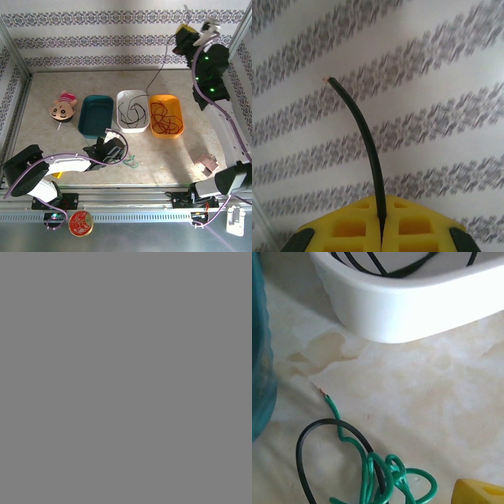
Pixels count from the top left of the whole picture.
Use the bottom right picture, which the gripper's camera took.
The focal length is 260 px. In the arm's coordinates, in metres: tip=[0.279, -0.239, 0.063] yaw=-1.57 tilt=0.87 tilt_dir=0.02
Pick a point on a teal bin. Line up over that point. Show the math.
Teal bin: pixel (259, 353)
Going straight down, the gripper lands at: (345, 497)
Error right in the picture ≈ -0.033 m
Error up in the picture ≈ 0.048 m
Picture right, in the arm's axes = (cos(yaw), sin(yaw)) = (cos(-1.57), sin(-1.57)) = (0.001, -1.000)
Picture up, in the arm's axes = (-sin(yaw), cos(yaw)) = (1.000, 0.001)
Move = error right × picture right + error up × picture up = -0.033 × (0.001, -1.000) + 0.048 × (1.000, 0.001) = (0.048, 0.033) m
Target = tip + move = (0.279, -0.239) + (0.048, 0.033) = (0.327, -0.206) m
Distance to move = √(0.048² + 0.033²) = 0.058 m
Lined up before the move (within 0.02 m)? 0.058 ≥ 0.02, so no
